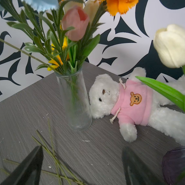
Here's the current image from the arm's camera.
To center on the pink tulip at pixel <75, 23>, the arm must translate left.
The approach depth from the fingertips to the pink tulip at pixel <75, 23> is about 9.7 cm.
